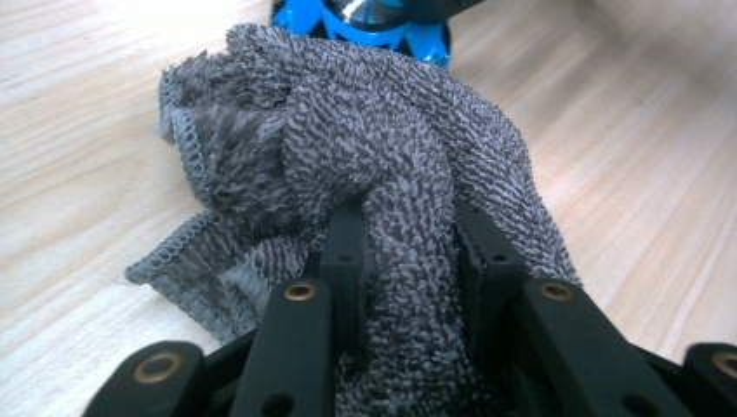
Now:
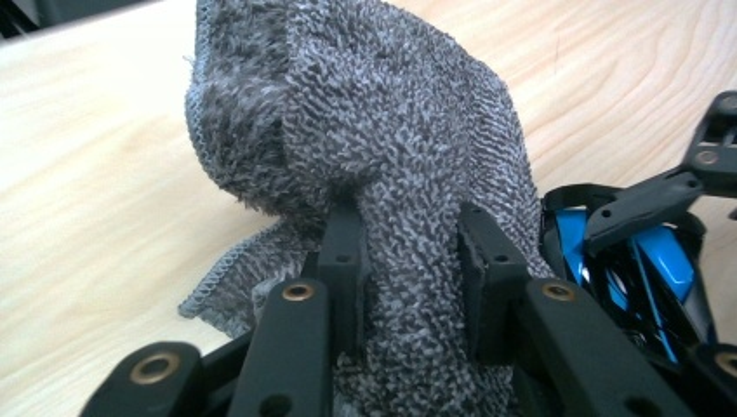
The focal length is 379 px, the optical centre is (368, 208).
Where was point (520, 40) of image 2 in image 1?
out of view
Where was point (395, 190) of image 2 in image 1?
moved
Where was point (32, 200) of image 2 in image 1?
out of view
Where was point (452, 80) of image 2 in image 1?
moved
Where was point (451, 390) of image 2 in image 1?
moved
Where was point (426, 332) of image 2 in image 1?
moved
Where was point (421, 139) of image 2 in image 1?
moved
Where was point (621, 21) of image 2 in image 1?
out of view
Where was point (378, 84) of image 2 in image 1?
moved
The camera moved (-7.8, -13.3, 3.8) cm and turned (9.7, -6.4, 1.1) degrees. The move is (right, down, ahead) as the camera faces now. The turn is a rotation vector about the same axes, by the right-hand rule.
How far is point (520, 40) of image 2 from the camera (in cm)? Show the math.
Same point in image 1: out of view, so can't triangulate
Estimated depth: about 26.8 cm
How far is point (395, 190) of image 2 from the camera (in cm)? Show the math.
Same point in image 1: it moved, so can't triangulate
Estimated depth: about 8.2 cm
